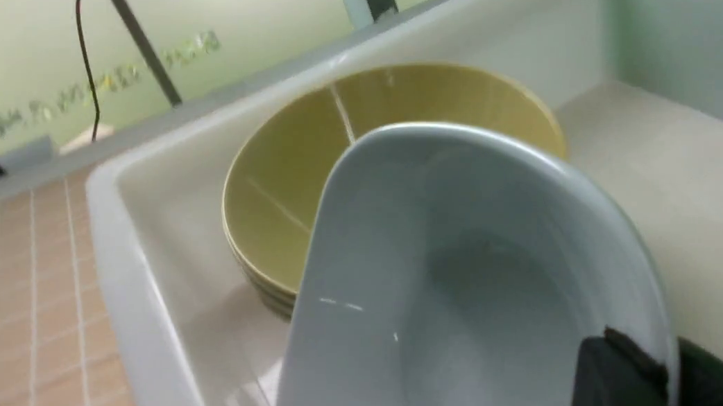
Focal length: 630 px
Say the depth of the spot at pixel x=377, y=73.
Maybe 49.8 cm.
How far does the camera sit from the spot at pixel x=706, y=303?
It's 42.9 cm away.
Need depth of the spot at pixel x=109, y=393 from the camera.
Depth: 49.6 cm.
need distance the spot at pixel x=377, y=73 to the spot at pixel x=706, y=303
About 29.6 cm apart.
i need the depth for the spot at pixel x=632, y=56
The depth is 63.0 cm.
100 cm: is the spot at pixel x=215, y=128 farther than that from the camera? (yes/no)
No
